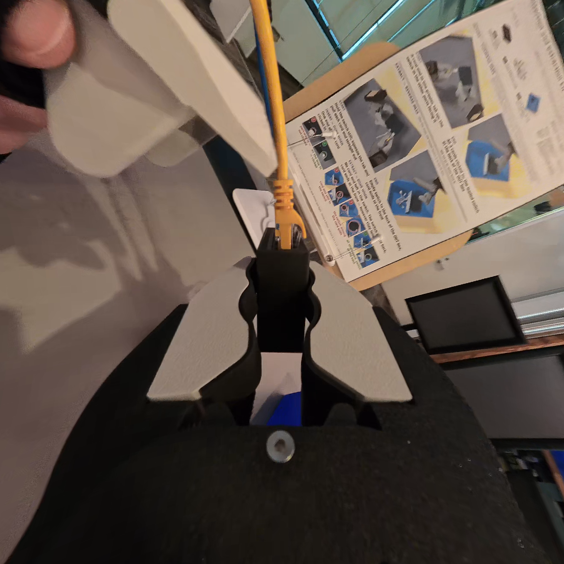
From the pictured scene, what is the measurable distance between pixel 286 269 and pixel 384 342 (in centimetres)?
4.8

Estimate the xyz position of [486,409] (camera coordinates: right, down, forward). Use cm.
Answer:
(58.7, 36.7, 67.9)

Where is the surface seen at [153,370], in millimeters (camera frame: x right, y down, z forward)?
(-36, 25, 67)

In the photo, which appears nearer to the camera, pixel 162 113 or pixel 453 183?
pixel 162 113

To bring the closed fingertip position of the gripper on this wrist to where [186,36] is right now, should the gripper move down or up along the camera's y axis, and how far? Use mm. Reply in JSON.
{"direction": "up", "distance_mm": 52}

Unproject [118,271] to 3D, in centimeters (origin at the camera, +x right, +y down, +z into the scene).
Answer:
(-18.7, -1.2, 27.1)

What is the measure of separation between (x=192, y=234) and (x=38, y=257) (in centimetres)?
18.1

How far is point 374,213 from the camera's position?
39.0 centimetres

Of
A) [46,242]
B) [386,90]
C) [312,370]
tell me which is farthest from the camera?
[386,90]

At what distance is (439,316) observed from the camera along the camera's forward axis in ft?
3.07

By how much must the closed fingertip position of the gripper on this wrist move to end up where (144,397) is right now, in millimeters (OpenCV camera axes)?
(-35, 40, -82)

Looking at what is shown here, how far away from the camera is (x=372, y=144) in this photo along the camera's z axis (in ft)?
1.23

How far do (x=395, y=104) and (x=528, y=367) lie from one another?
2.449ft

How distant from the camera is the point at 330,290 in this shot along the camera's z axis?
0.333 feet

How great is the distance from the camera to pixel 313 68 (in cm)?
414.2

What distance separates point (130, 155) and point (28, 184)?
0.26 metres

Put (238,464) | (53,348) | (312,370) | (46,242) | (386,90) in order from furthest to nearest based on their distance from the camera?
(386,90) → (46,242) → (53,348) → (312,370) → (238,464)

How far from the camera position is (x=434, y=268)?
139.99 inches

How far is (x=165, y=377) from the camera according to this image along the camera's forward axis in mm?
65

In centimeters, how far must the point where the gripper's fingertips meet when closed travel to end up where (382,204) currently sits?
31.5

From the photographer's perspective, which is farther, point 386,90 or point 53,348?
point 386,90

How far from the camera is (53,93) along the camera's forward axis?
0.233 feet

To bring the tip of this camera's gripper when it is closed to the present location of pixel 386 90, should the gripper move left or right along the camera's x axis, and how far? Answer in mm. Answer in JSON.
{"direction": "right", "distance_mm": 159}

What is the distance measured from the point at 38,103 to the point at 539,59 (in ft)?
2.03

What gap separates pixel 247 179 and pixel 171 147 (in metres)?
0.46

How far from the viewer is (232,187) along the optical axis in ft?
1.62
